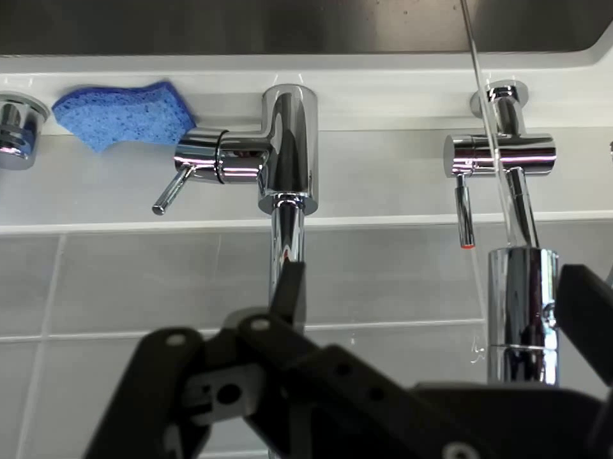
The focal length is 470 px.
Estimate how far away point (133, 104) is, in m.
0.416
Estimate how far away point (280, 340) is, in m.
0.109
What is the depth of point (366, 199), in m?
0.472
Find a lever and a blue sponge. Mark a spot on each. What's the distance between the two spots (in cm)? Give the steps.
Lever: pixel (186, 171), depth: about 40.2 cm
Blue sponge: pixel (109, 115), depth: about 42.6 cm
Difference across the image: about 9.4 cm
Depth difference = 42.6 - 40.2 = 2.4 cm
Straight-line distance = sqrt(difference across the image^2 + depth difference^2) = sqrt(9.4^2 + 2.4^2) = 9.7 cm
